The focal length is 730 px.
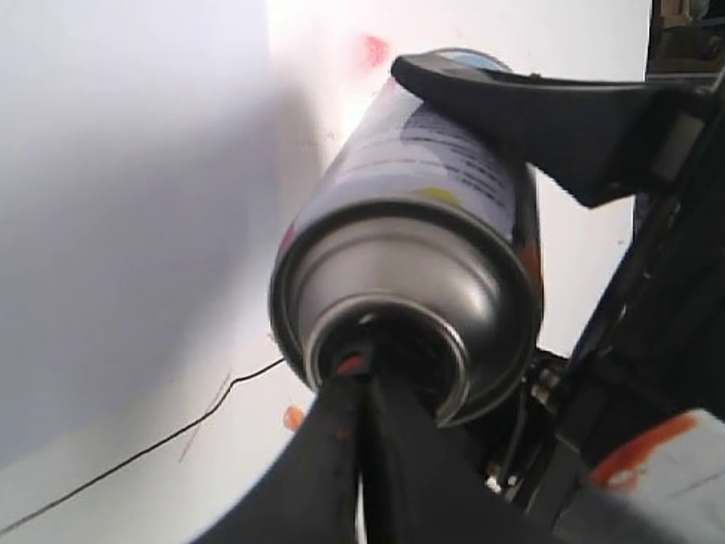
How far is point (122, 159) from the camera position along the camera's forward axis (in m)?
0.20

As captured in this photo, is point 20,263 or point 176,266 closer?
point 20,263

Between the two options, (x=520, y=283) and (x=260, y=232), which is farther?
(x=260, y=232)

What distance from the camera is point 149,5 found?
0.20 m

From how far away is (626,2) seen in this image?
0.57 metres

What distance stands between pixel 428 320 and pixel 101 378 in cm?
11.1

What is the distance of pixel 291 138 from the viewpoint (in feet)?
0.84

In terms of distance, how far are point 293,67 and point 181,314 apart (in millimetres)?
93

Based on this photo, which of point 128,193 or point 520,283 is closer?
point 520,283

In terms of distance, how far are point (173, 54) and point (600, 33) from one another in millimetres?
411

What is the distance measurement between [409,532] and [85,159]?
5.85 inches

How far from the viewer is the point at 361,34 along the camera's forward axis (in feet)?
0.92

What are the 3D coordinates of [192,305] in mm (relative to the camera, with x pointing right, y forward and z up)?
(-53, 227, -10)

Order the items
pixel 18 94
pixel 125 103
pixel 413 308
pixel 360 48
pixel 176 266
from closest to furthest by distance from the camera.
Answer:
pixel 413 308 < pixel 18 94 < pixel 125 103 < pixel 176 266 < pixel 360 48

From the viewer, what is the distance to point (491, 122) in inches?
6.94

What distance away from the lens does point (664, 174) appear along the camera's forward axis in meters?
0.17

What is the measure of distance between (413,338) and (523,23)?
32.6 centimetres

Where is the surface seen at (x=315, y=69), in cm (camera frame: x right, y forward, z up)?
(-1.7, 26.0, 7.2)

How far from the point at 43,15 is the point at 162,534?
6.10 inches

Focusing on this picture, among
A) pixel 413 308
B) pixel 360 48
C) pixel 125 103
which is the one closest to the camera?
pixel 413 308

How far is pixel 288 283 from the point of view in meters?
0.15

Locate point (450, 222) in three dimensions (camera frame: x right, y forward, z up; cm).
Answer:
(1.7, 13.7, 0.9)

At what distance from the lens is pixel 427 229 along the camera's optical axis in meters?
0.14
